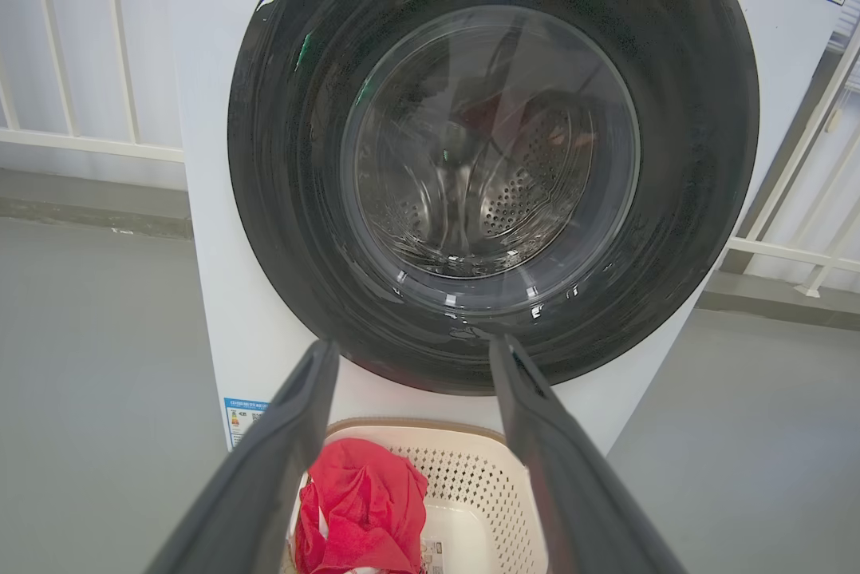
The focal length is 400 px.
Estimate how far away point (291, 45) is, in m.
0.29
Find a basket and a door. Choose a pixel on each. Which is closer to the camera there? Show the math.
Basket: pixel (475, 488), depth ≈ 54.3 cm
Door: pixel (292, 200), depth ≈ 35.8 cm
Comparison: 35.8 < 54.3
Closer to the camera: door
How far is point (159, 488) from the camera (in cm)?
50.9
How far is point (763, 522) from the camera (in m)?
0.61
